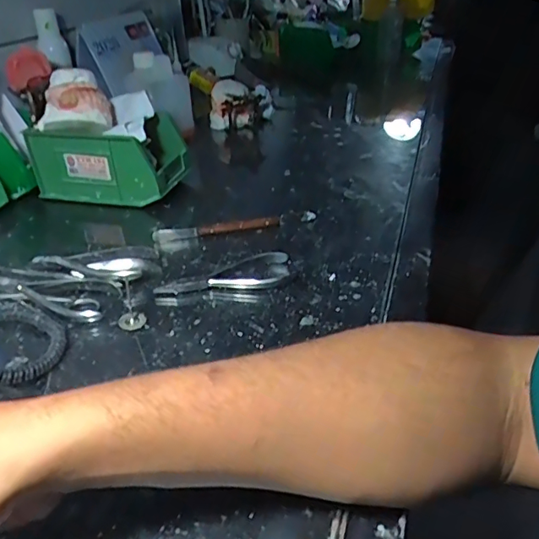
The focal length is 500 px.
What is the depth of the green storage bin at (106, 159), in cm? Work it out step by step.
Edge pixels: (33, 174), (187, 155)
Real span ≈ 19.6 cm
Apparent span = √((187 − 33)² + (174 − 155)²) = 155 px
Distance from the camera = focal length × real span ÷ apparent span = 500 × 19.6 ÷ 155 = 63.2 cm
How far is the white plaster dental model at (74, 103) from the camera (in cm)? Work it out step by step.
Edge pixels: (36, 125), (113, 125)
Real span ≈ 9.1 cm
Apparent span = 113 − 36 = 77 px
Distance from the camera = focal length × real span ÷ apparent span = 500 × 9.1 ÷ 77 = 59.1 cm
